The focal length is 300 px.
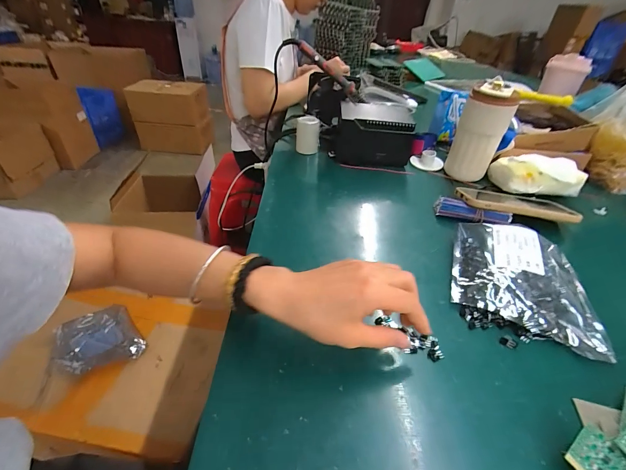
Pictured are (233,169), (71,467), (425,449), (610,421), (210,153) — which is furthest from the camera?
(210,153)

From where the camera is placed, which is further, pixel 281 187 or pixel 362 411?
pixel 281 187

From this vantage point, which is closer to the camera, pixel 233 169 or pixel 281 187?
pixel 281 187

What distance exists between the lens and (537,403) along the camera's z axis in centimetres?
25.7

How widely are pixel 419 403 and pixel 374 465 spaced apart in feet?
0.204

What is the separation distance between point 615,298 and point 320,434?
48.1 centimetres

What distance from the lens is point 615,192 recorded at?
1.916 ft

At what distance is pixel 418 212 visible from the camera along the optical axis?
0.487 meters

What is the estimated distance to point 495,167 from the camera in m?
0.570

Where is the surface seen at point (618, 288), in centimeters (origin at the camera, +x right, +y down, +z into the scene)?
(44.8, 7.8, 44.4)

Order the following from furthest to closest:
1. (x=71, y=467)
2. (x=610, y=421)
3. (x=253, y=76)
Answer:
(x=253, y=76) → (x=71, y=467) → (x=610, y=421)

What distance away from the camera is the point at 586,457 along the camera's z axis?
207 mm

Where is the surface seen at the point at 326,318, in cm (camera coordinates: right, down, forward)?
(1.0, 6.4, 23.1)

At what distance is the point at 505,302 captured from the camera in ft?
1.058

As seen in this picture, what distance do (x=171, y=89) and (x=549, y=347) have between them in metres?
2.610

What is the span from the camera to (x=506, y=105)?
48.9 cm

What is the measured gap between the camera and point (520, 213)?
453 millimetres

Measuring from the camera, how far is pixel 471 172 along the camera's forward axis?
0.567 metres

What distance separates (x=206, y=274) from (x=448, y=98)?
0.675 meters

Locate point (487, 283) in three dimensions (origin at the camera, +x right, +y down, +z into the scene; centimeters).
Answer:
(19.7, 5.5, 34.1)

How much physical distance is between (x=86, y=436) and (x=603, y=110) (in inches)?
42.27

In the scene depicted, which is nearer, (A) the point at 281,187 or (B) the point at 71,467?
(B) the point at 71,467

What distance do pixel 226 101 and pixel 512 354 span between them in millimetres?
1021
